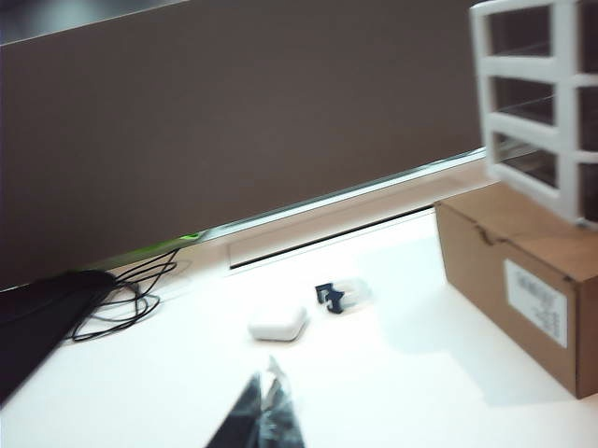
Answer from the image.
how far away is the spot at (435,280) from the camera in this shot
43.9 cm.
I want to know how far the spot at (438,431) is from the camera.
28.2 cm.
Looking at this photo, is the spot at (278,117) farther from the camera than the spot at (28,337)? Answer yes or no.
Yes.
